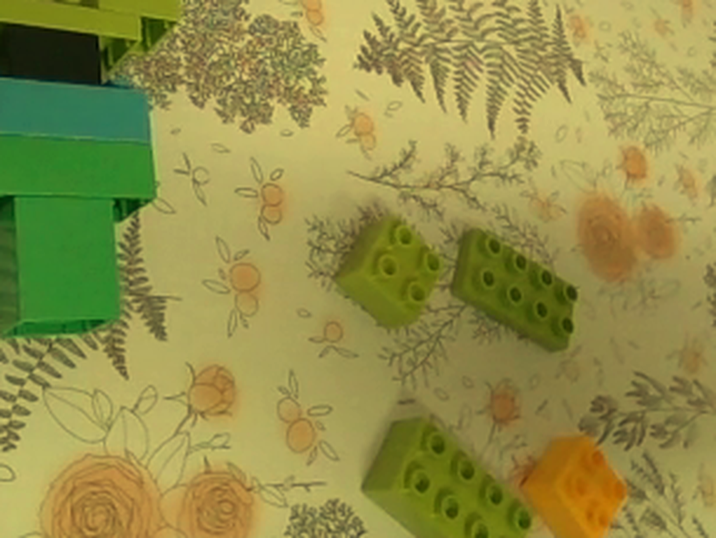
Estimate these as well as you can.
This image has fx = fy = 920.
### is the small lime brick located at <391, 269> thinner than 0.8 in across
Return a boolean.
false

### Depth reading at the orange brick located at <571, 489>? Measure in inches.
14.5 in

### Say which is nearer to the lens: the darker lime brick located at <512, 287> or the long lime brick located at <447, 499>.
the long lime brick

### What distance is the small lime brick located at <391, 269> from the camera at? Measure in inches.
14.1 in

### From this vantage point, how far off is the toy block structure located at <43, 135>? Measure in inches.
11.3 in

